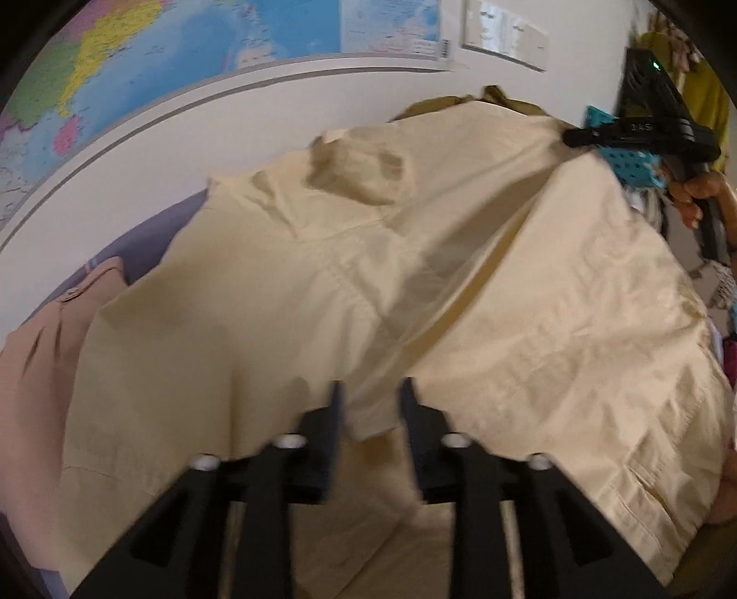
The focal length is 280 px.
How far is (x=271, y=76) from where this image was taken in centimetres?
18.4

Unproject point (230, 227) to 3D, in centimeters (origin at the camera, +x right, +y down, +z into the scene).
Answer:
(-10.5, -6.4, 19.2)

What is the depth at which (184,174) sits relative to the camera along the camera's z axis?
0.677ft

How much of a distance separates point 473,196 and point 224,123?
9.07 inches

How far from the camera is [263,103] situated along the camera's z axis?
7.93 inches

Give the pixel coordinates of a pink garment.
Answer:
(42, 350)

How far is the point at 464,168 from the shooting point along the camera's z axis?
0.203 m

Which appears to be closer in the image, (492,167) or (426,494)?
(426,494)

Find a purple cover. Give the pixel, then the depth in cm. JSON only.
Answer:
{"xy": [152, 240], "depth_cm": 21.3}

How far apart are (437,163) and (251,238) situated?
0.532 ft

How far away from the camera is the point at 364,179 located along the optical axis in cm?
21.6

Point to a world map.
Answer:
[184, 46]

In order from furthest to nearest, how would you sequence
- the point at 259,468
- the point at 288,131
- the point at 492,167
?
the point at 288,131
the point at 492,167
the point at 259,468

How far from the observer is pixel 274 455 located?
0.067m

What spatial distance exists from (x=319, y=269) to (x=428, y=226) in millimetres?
86

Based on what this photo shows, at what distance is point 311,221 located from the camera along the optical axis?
0.211 metres

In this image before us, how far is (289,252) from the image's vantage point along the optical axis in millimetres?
196

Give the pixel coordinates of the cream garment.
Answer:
[323,323]

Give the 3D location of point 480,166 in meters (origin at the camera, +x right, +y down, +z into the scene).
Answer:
(0.092, -0.120, 0.199)

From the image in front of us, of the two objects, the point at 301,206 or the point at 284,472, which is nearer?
the point at 284,472
